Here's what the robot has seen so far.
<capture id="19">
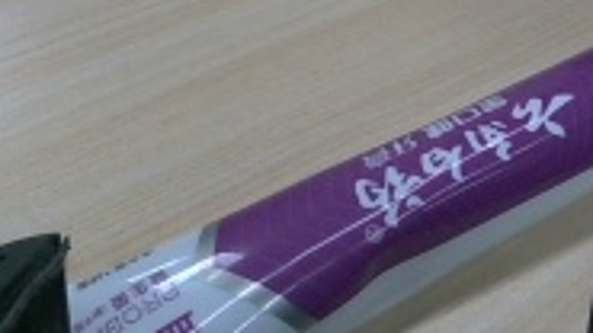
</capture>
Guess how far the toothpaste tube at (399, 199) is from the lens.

13.8 cm

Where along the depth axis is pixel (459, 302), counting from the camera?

15.0 cm

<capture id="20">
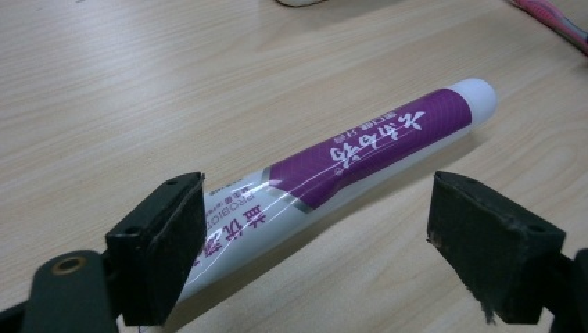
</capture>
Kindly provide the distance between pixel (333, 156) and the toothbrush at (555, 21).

27.6 cm

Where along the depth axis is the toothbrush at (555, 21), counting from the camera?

26.4 cm

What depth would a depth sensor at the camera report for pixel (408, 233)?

14.1 cm

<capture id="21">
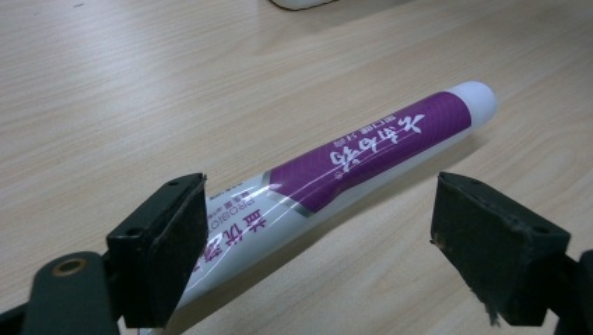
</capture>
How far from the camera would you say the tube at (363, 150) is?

14.0 cm

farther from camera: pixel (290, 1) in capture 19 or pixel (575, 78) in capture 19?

pixel (290, 1) in capture 19

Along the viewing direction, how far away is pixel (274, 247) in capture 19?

13.1 cm

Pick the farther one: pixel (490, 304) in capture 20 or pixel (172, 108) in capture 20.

pixel (172, 108) in capture 20

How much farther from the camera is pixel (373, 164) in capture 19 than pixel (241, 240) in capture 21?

2.4 cm

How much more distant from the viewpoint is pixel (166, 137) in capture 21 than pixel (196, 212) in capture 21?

8.7 cm

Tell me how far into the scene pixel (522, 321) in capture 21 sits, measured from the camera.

6.4 cm

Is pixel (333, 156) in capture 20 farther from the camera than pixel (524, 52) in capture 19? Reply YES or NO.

NO

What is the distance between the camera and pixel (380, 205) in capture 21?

15.2 cm

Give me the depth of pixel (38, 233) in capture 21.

13.6 cm

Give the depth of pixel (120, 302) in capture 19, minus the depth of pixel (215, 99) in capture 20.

-6.5 cm

